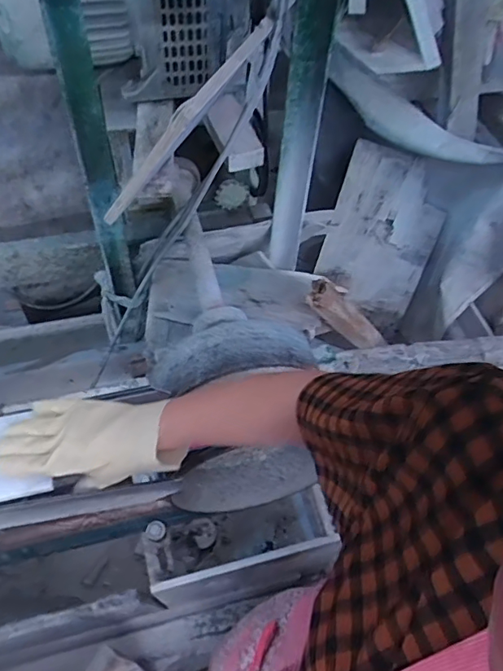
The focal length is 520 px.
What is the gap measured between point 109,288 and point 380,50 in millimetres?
983

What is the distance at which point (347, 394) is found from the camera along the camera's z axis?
1.233 feet

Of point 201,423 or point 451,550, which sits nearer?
point 451,550

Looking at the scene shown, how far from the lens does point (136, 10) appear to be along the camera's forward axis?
900 mm

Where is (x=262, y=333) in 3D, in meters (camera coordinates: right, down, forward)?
(0.016, -0.003, 0.746)

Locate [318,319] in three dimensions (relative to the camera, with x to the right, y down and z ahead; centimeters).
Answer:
(14.7, -3.5, 114.1)

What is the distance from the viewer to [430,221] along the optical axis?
4.890 feet

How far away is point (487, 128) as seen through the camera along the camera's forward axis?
1737mm

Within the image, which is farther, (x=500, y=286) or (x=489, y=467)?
(x=500, y=286)

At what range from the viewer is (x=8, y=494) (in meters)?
0.569

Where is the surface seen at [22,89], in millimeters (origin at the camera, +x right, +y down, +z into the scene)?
(-502, -537, 1138)

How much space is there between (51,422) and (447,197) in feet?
4.073

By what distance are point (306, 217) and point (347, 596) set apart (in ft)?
3.215

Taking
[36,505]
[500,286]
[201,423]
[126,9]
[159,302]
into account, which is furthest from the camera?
[500,286]

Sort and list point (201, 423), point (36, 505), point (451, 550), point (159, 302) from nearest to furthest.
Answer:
point (451, 550) → point (201, 423) → point (36, 505) → point (159, 302)

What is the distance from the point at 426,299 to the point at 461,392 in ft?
4.444

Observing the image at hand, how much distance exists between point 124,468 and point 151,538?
1.142 ft

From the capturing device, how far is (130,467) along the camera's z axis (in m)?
0.535

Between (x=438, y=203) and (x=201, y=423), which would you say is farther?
(x=438, y=203)

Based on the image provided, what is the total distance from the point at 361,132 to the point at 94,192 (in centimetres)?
85.6

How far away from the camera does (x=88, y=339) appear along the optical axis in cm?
146.5

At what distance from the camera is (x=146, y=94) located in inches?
40.04

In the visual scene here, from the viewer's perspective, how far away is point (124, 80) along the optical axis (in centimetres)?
109.7
